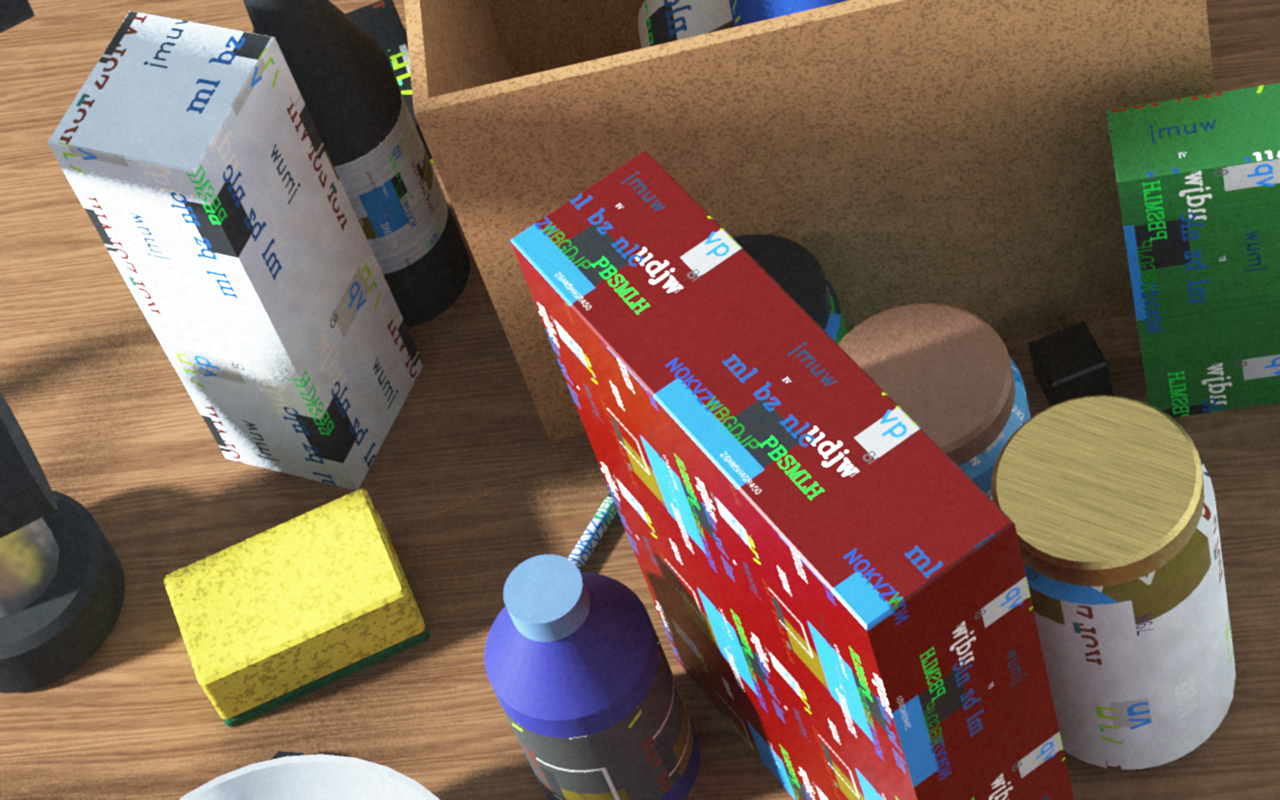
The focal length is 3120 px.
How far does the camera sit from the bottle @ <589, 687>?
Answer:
116 cm.
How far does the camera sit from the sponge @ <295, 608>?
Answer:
128 cm.
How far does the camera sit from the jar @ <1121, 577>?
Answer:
109 cm.
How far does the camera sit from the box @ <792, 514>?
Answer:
96 cm.
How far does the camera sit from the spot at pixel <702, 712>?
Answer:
126 cm.
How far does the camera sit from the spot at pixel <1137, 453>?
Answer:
111 cm.
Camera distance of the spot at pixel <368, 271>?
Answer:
Depth: 133 cm.
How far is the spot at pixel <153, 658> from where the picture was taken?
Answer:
About 133 cm from the camera.
